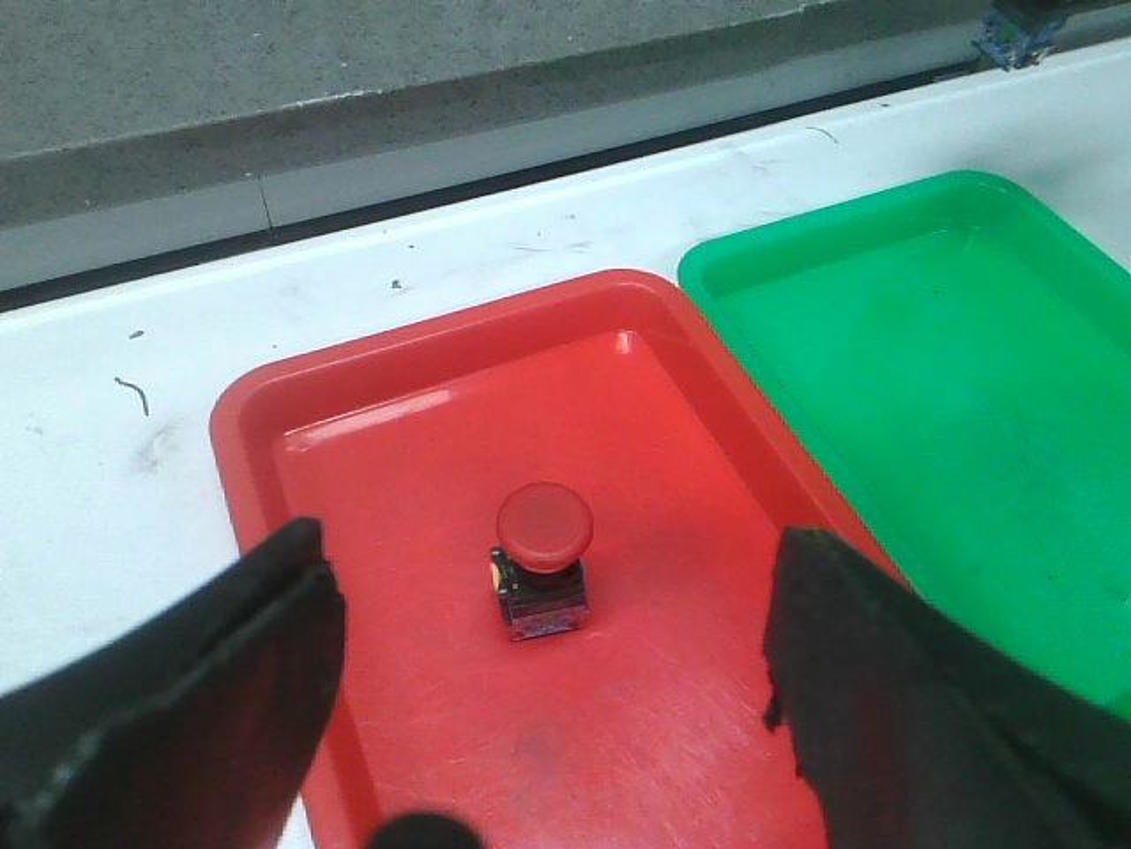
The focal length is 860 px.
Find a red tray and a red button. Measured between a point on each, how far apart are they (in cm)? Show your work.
Red tray: at (614, 733), depth ≈ 36.1 cm
Red button: at (543, 517), depth ≈ 33.8 cm
Difference across the image ≈ 9.7 cm
Depth difference = 36.1 − 33.8 = 2.3 cm
Total distance = √(difference across the image² + depth difference²) = √(9.7² + 2.3²) = 10.0 cm
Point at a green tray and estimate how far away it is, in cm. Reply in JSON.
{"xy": [932, 328], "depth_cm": 52.8}
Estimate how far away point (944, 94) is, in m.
0.707
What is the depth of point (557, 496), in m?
0.345
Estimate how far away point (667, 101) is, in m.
0.607
